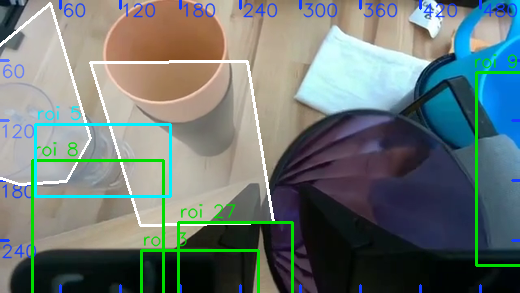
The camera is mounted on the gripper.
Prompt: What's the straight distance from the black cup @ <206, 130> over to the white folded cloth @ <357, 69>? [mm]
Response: 227 millimetres

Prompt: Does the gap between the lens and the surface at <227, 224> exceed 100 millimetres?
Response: no

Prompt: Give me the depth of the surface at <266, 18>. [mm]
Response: 367 millimetres

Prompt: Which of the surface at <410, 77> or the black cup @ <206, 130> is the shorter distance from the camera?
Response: the black cup @ <206, 130>

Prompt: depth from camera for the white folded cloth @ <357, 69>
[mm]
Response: 339 millimetres

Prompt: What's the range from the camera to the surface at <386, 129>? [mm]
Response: 118 millimetres

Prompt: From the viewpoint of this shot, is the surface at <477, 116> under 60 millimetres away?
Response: no

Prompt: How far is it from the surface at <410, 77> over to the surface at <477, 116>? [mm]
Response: 226 millimetres

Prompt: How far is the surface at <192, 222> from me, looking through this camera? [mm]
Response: 253 millimetres

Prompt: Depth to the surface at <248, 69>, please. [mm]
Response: 346 millimetres

